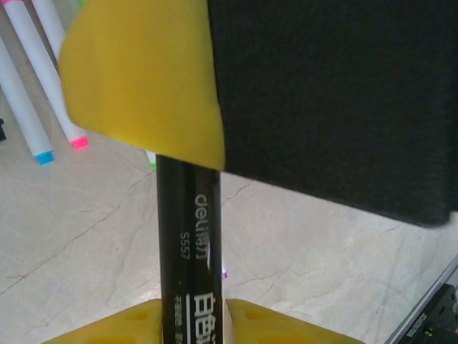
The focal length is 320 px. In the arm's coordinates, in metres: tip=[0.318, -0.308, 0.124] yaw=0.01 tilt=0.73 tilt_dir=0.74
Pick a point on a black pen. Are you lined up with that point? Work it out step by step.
Black pen: pixel (191, 235)
Where the gripper would land if lowered straight down: (196, 316)
Error right in the image ≈ -0.007 m
Error up in the image ≈ 0.024 m
Image right, in the arm's axes = (cos(yaw), sin(yaw)) = (cos(0.01), sin(0.01)) = (1.000, 0.010)
Image up, in the arm's axes = (-sin(yaw), cos(yaw)) = (-0.010, 1.000)
Move = error right × image right + error up × image up = -0.007 × (1.000, 0.010) + 0.024 × (-0.010, 1.000) = (-0.007, 0.024) m
Target = tip + move = (0.318, -0.308) + (-0.007, 0.024) = (0.311, -0.284) m
Length of the move = √((-0.007)² + 0.024²) = 0.025 m
Lined up (within 0.02 m)? 0.025 ≥ 0.02, so no
